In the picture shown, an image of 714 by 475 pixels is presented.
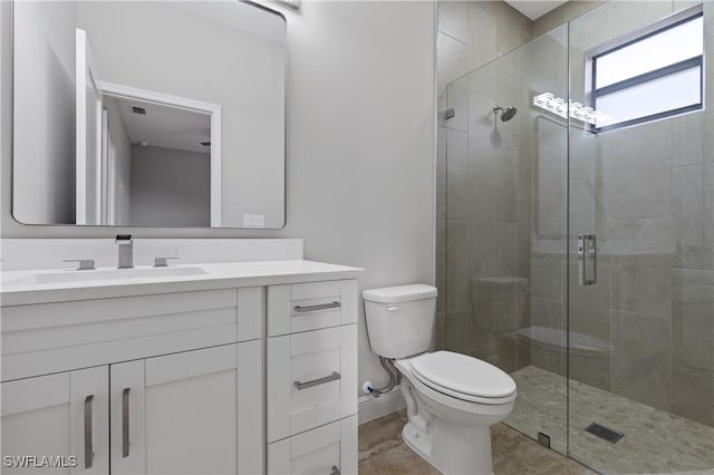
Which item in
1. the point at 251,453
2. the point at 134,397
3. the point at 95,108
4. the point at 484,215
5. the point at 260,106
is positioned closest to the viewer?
the point at 134,397

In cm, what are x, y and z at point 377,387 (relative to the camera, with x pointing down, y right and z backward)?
(81, 11, -190)

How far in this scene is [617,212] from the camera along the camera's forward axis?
5.86 feet

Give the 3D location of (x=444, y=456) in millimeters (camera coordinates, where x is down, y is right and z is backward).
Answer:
(915, 365, -1467)

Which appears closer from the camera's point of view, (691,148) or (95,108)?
(95,108)

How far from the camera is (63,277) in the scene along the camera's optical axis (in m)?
1.06

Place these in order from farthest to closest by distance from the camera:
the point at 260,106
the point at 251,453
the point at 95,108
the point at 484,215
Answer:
the point at 484,215 → the point at 260,106 → the point at 95,108 → the point at 251,453

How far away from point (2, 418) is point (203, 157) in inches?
38.7

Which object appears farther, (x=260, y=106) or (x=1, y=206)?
(x=260, y=106)

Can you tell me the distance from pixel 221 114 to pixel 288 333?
37.5 inches

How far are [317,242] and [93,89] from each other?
3.34 feet

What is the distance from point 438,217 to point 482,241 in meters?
0.29

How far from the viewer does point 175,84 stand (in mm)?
1361

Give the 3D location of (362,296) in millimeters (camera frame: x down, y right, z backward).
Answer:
(302, 26, -1812)

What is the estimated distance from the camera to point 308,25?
1652 mm

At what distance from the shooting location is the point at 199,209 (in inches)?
54.9

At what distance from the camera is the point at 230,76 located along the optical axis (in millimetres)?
1464

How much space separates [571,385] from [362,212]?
1.35 m

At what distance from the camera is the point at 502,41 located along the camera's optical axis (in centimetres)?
249

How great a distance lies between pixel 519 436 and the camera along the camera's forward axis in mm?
1718

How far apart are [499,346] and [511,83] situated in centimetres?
150

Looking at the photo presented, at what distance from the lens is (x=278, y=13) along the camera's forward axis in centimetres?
155
